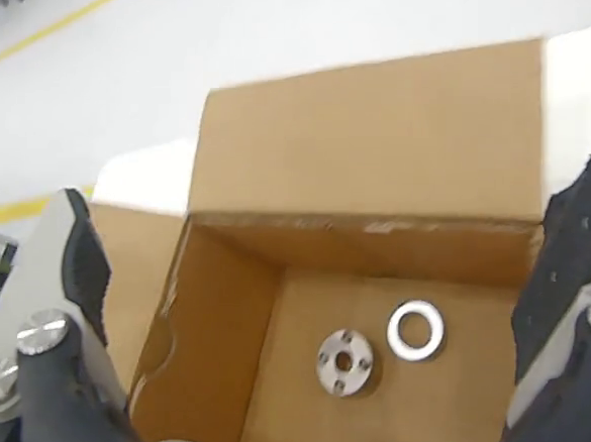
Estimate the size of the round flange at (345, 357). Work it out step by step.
Physical size ≈ 5.9 cm
Edge pixels: (345, 329), (345, 396)
Size in the image = 396 - 329 = 67 px
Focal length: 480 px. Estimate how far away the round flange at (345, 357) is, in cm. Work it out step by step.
Distance = focal length · physical size / size in the image = 480 · 5.9 / 67 = 42.3 cm
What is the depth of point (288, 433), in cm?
46.4
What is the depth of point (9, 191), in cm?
235.5
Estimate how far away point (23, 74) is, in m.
3.048
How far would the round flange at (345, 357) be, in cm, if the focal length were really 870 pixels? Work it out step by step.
Distance = focal length · physical size / size in the image = 870 · 5.9 / 67 = 76.6 cm
